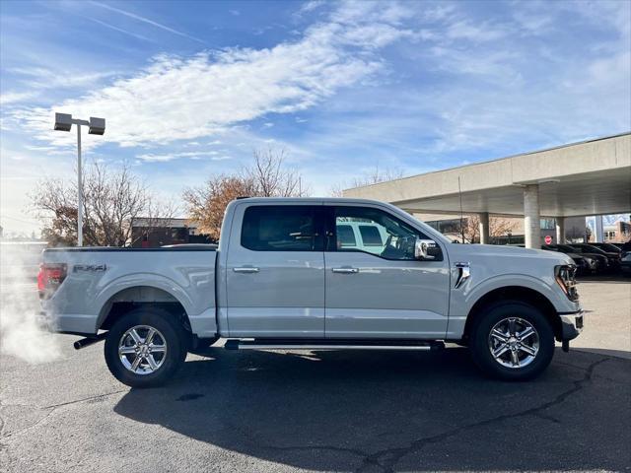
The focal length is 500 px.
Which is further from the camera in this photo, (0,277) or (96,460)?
(0,277)

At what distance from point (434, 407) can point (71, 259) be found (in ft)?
13.7

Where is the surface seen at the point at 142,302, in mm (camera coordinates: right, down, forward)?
(-1974, 748, 5719)

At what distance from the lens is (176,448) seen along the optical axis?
13.1ft

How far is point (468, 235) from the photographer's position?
47094mm

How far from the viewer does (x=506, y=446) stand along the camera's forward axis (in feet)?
12.9

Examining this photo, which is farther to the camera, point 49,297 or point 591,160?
point 591,160

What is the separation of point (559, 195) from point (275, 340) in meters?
23.9

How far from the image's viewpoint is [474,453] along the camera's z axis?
3828 mm

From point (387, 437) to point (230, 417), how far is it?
4.87 feet

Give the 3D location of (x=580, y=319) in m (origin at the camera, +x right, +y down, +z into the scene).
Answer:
(2.99, 0.94, 5.66)

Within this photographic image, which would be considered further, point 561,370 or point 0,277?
point 0,277

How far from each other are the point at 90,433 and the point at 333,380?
259 cm

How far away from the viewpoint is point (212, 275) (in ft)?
17.9

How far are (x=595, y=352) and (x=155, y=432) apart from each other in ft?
19.8

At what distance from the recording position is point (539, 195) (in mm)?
24578

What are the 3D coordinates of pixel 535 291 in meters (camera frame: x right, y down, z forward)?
(2.46, 0.61, 5.59)

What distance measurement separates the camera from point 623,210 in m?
37.8

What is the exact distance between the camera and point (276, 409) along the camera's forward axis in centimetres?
484

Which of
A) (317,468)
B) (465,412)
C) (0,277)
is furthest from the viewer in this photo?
(0,277)

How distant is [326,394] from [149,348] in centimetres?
205

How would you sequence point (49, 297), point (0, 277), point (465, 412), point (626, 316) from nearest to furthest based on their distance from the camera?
point (465, 412)
point (49, 297)
point (626, 316)
point (0, 277)

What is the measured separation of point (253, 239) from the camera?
5617 mm
